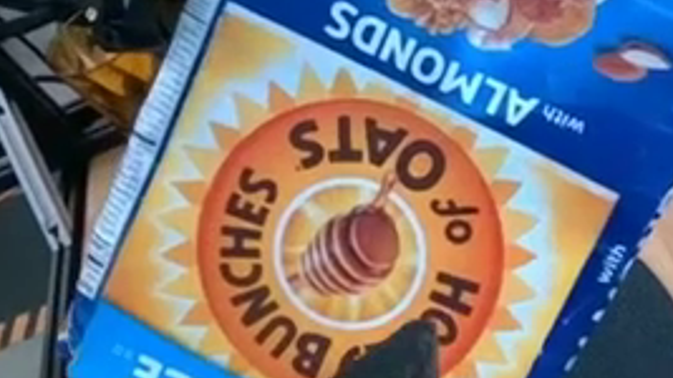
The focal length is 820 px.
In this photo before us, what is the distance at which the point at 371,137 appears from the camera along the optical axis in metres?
0.383

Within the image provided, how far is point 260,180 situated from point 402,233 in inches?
2.77

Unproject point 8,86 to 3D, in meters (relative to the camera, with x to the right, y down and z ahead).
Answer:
(-0.291, -0.091, 0.814)

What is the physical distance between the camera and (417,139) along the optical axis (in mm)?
377

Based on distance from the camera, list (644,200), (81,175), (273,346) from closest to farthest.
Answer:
1. (644,200)
2. (273,346)
3. (81,175)

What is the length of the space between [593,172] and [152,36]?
0.686 ft

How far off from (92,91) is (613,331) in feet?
1.481

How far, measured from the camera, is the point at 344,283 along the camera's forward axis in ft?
1.298

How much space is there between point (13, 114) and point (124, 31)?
1.549 ft

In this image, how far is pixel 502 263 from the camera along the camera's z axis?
375 millimetres

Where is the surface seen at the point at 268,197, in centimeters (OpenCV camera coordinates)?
(-3.0, 0.5, 39.7)

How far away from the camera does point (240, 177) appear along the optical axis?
1.306 feet

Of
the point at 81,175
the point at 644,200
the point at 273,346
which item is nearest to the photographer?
the point at 644,200

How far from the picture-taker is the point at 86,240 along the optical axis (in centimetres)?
81.7

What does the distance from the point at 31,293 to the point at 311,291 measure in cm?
194.7

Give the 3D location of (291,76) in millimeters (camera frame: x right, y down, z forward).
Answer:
(-18, -50, 386)

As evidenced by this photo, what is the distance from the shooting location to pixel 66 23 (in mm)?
732

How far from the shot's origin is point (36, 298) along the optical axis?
2169 millimetres

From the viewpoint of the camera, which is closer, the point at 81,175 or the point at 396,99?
the point at 396,99

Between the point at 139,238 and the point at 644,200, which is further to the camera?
the point at 139,238

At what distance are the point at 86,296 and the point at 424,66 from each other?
0.196m

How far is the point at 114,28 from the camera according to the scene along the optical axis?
0.390 metres

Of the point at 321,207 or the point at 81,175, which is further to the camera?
the point at 81,175
